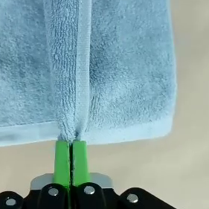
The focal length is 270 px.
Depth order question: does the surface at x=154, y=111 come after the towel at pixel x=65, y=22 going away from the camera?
yes
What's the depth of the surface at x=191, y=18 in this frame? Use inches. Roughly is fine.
10 in
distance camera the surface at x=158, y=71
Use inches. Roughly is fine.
10 in
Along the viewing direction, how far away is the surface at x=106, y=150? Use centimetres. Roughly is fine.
26 cm
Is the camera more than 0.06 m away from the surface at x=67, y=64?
yes
